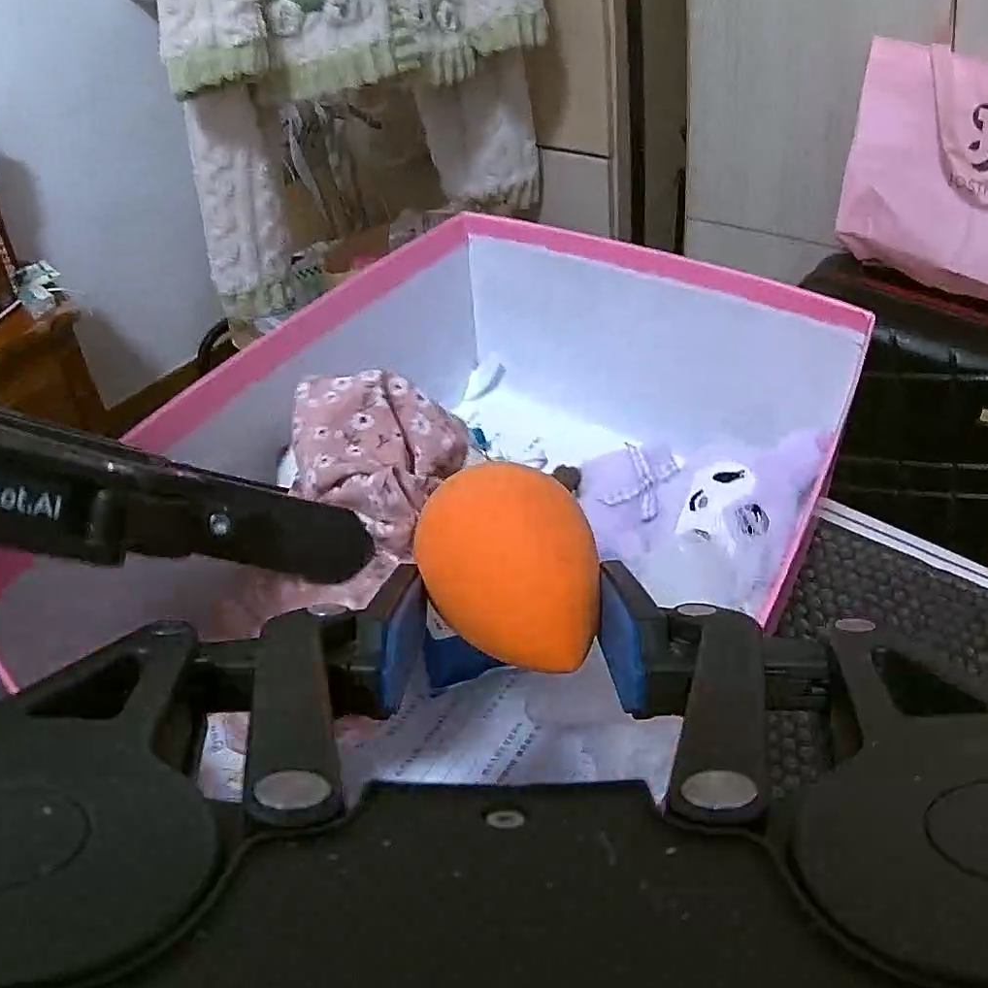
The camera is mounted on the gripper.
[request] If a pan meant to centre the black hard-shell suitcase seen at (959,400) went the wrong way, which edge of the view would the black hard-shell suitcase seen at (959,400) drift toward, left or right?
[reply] Right
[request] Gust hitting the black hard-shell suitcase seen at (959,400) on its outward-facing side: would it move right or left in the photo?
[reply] Left
